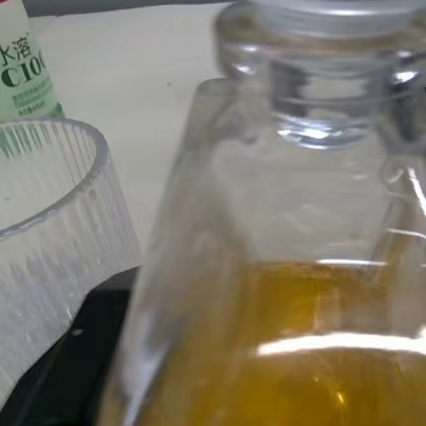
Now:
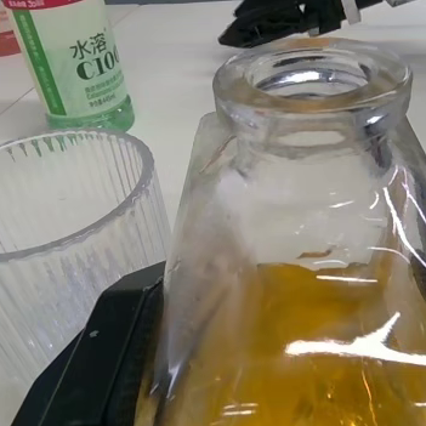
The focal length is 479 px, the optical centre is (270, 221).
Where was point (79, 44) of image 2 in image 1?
[1, 49]
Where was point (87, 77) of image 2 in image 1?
[14, 84]
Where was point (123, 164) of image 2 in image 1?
[72, 148]
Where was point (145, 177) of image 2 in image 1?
[100, 156]
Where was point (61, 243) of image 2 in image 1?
[20, 225]
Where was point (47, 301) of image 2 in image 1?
[9, 292]
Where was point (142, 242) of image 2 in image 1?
[105, 222]
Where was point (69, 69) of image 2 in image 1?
out of view
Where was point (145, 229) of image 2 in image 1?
[106, 209]
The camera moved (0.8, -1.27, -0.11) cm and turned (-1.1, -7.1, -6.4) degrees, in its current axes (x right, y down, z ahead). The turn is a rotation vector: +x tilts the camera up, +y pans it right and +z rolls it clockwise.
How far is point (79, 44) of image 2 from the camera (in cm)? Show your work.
In image 1: (1, 49)
Lens distortion: too large to triangulate
Depth by eye ≈ 30.6 cm
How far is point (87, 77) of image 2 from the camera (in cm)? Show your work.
In image 1: (14, 84)
Lens distortion: too large to triangulate
Depth by eye ≈ 31.9 cm
